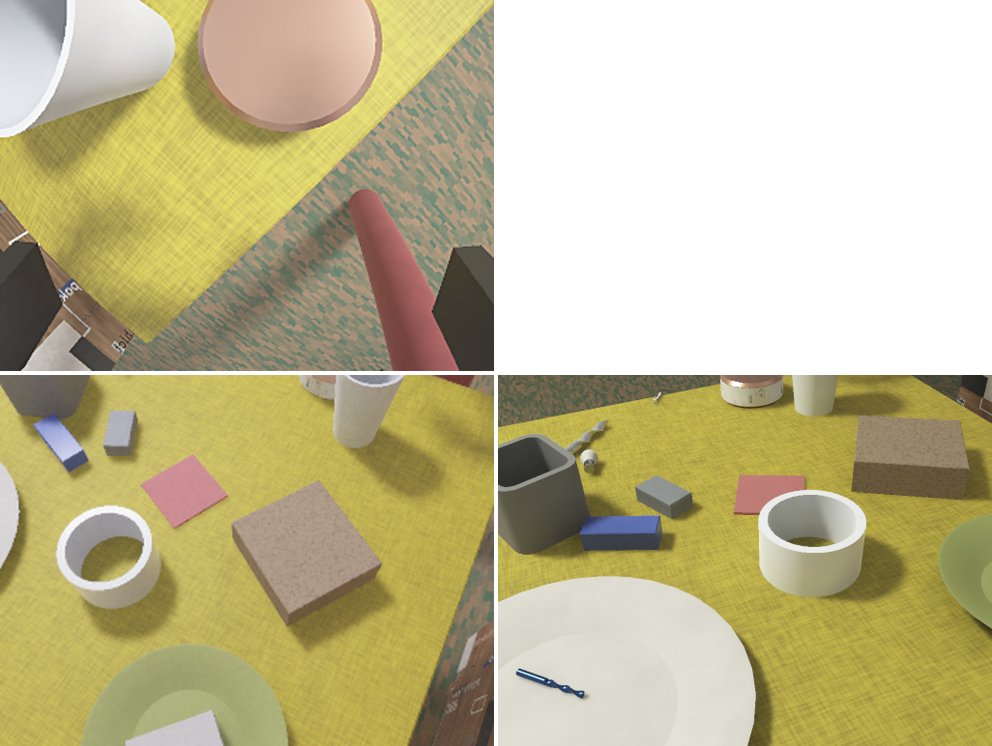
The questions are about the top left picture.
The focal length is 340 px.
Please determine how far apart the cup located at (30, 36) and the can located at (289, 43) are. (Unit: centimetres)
Best guess: 12.4cm.

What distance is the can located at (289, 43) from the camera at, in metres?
I'd say 0.138m.

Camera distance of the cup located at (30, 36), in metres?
0.130m from the camera.

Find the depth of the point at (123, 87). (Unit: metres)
Depth: 0.143m.

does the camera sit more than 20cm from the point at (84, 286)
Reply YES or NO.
YES

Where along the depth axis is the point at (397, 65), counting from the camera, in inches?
About 6.4in.

